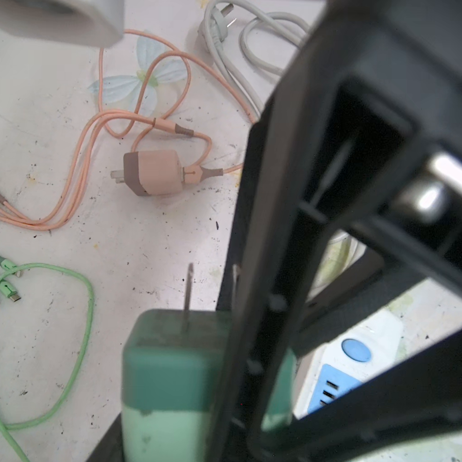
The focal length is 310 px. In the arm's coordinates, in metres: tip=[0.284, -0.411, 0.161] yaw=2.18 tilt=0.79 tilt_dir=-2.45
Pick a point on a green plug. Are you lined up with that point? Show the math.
Green plug: pixel (173, 384)
Going straight down, the gripper lands at: (207, 429)
Offset right in the image: about -0.006 m
Offset up in the image: about 0.014 m
Image right, in the arm's axes = (cos(yaw), sin(yaw)) = (cos(2.18), sin(2.18)) = (-0.572, 0.820)
Image up, in the arm's axes = (-sin(yaw), cos(yaw)) = (-0.820, -0.572)
Move = offset right * image right + offset up * image up = -0.006 * (-0.572, 0.820) + 0.014 * (-0.820, -0.572) = (-0.008, -0.013) m
New position = tip + move = (0.284, -0.411) + (-0.008, -0.013) = (0.276, -0.424) m
Distance to move = sqrt((-0.008)^2 + (-0.013)^2) = 0.015 m
Lined up (within 0.02 m)? 0.015 < 0.02, so yes
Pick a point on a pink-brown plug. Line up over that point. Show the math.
Pink-brown plug: pixel (156, 174)
Going straight down, the gripper lands at: (207, 429)
Offset right in the image: about -0.053 m
Offset up in the image: about 0.160 m
Image right, in the arm's axes = (cos(yaw), sin(yaw)) = (cos(2.18), sin(2.18)) = (-0.572, 0.820)
Image up, in the arm's axes = (-sin(yaw), cos(yaw)) = (-0.820, -0.572)
Move = offset right * image right + offset up * image up = -0.053 * (-0.572, 0.820) + 0.160 * (-0.820, -0.572) = (-0.101, -0.135) m
New position = tip + move = (0.284, -0.411) + (-0.101, -0.135) = (0.183, -0.546) m
Distance to move = sqrt((-0.101)^2 + (-0.135)^2) = 0.169 m
Lined up before the move (within 0.02 m)? 0.169 >= 0.02, so no
